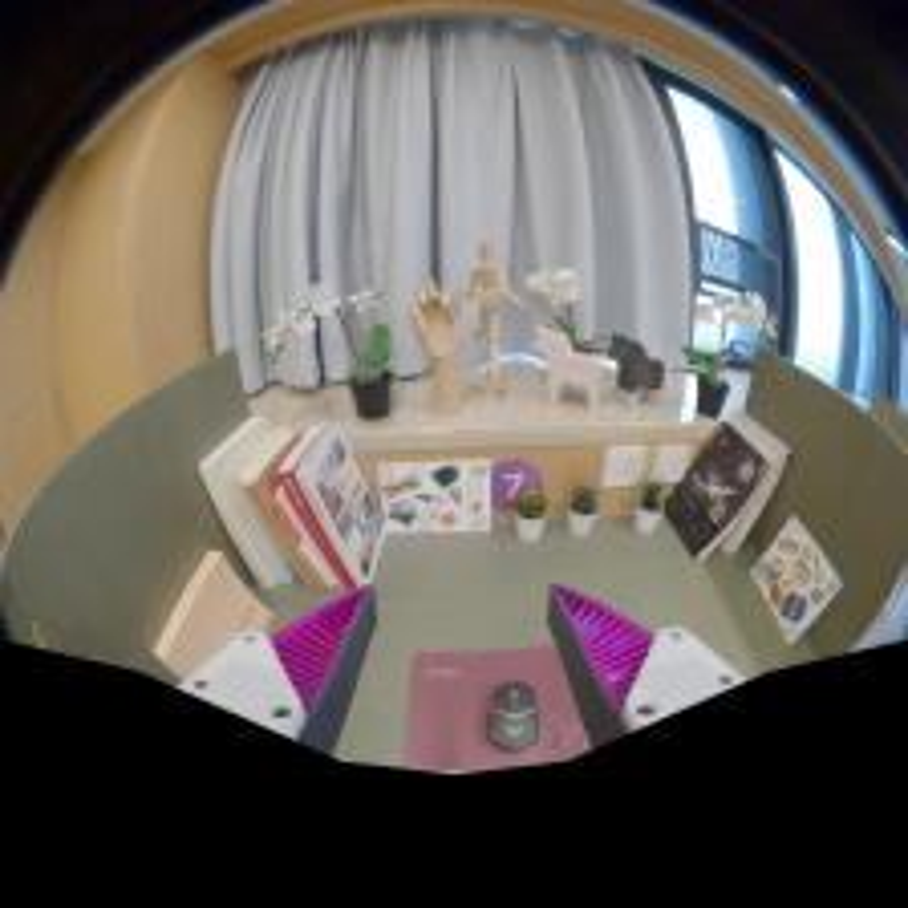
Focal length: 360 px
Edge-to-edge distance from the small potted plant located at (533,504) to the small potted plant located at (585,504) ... 4.6 cm
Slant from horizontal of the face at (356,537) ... 77 degrees
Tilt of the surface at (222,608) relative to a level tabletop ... 77 degrees
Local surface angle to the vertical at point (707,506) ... 27 degrees
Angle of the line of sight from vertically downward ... 61 degrees
